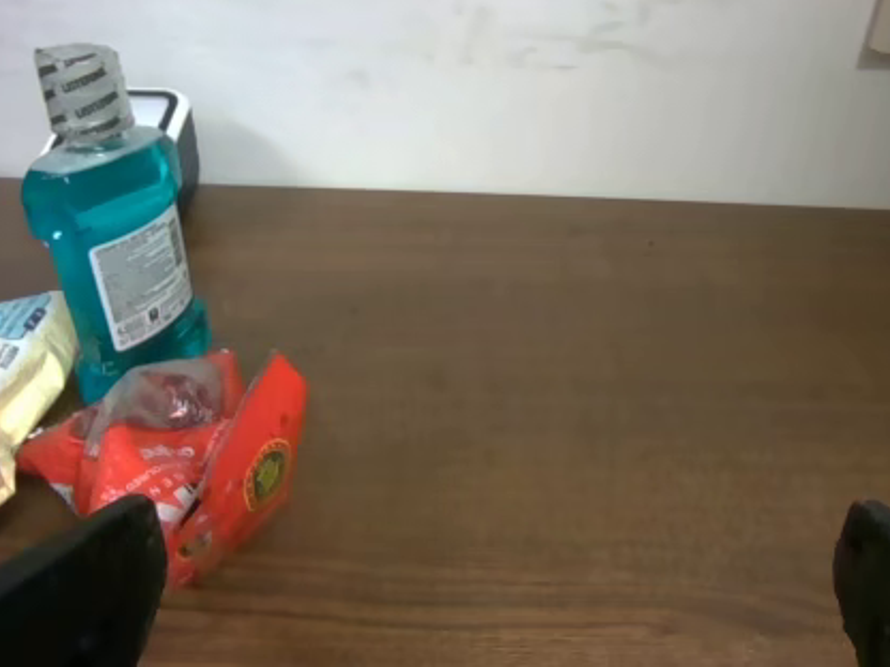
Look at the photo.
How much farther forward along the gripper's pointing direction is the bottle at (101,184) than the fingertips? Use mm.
approx. 216 mm
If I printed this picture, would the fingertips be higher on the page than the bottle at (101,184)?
no
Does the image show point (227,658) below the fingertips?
yes
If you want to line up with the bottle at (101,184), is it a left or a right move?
left
